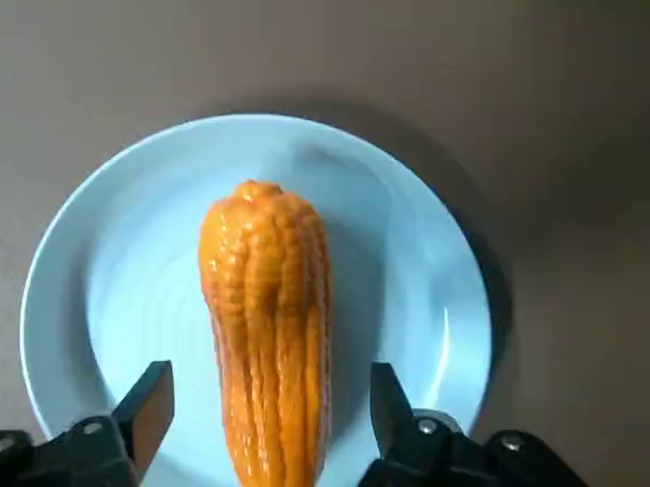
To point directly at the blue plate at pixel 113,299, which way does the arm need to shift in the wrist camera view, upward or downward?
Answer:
Up.
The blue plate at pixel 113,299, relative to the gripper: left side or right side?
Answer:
Left.
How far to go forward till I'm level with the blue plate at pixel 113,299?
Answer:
About 25 millimeters.
